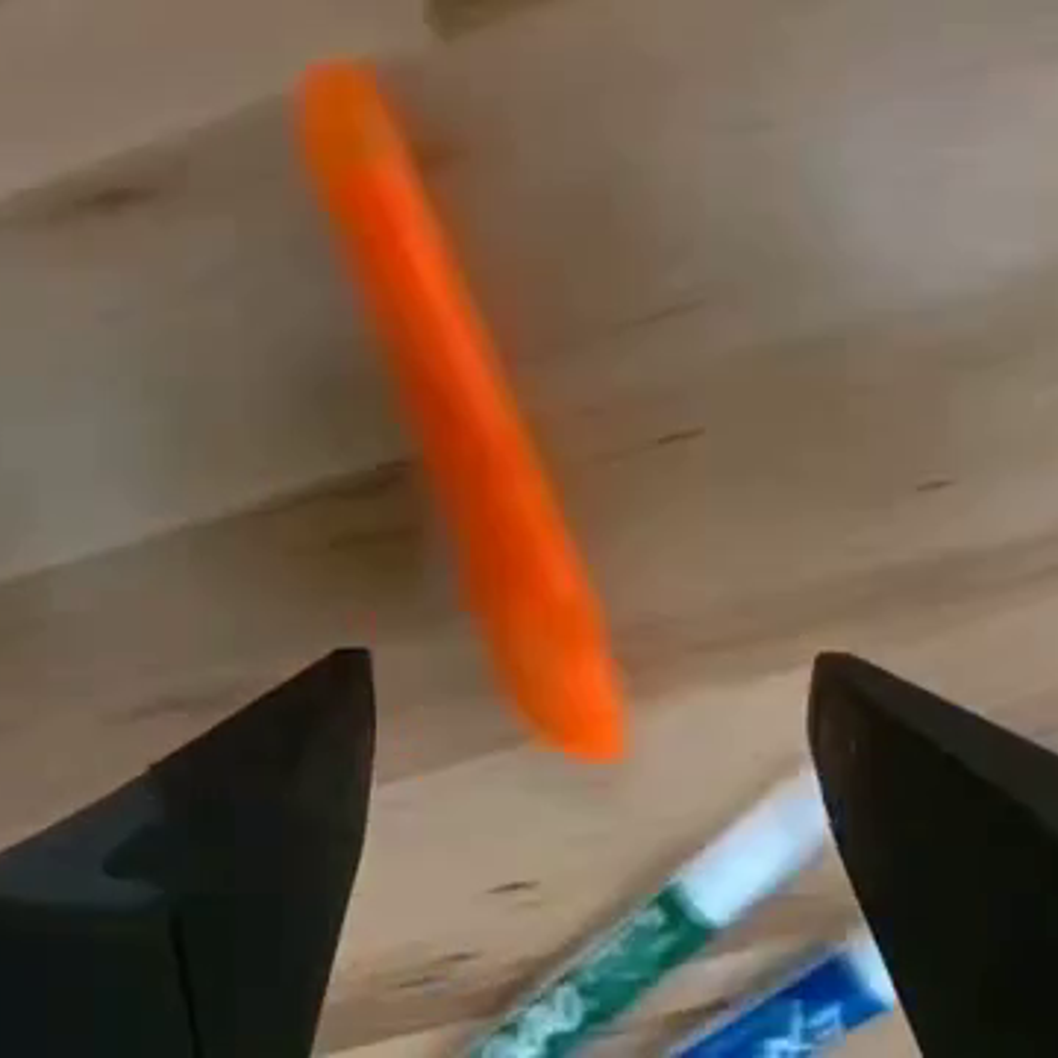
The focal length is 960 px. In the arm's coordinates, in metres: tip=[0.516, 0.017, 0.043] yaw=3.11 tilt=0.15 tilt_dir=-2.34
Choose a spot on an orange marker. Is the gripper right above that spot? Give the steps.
Orange marker: at (527, 583)
Where the gripper would land: (588, 647)
Gap right in the image ~ -0.007 m
Gap up in the image ~ 0.009 m
Image right, in the arm's axes = (cos(yaw), sin(yaw)) = (cos(3.11), sin(3.11)) = (-1.000, 0.032)
Image up, in the arm's axes = (-sin(yaw), cos(yaw)) = (-0.032, -1.000)
Move = gap right * image right + gap up * image up = -0.007 * (-1.000, 0.032) + 0.009 * (-0.032, -1.000) = (0.007, -0.009) m
Goal = tip + move = (0.516, 0.017) + (0.007, -0.009) = (0.523, 0.008) m
Distance to move = sqrt(0.007**2 + (-0.009)**2) = 0.011 m
Lined up (within 0.02 m)? 0.011 < 0.02, so yes
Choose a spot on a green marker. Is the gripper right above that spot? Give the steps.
Green marker: at (768, 847)
Where the gripper would land: (588, 647)
Gap right in the image ~ 0.031 m
Gap up in the image ~ -0.037 m
Image right, in the arm's axes = (cos(yaw), sin(yaw)) = (cos(3.11), sin(3.11)) = (-1.000, 0.032)
Image up, in the arm's axes = (-sin(yaw), cos(yaw)) = (-0.032, -1.000)
Move = gap right * image right + gap up * image up = 0.031 * (-1.000, 0.032) + (-0.037) * (-0.032, -1.000) = (-0.030, 0.038) m
Goal = tip + move = (0.516, 0.017) + (-0.030, 0.038) = (0.486, 0.055) m
Distance to move = sqrt((-0.030)**2 + 0.038**2) = 0.048 m
Lined up (within 0.02 m)? 0.048 >= 0.02, so no
